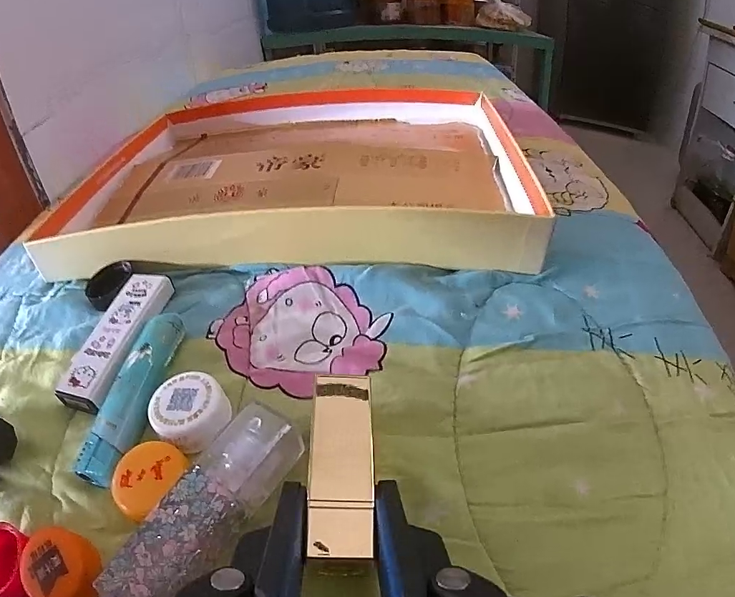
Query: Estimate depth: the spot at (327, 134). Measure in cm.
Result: About 35 centimetres.
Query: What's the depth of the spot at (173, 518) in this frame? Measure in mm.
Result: About 103 millimetres.
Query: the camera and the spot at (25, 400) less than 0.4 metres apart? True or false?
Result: True.
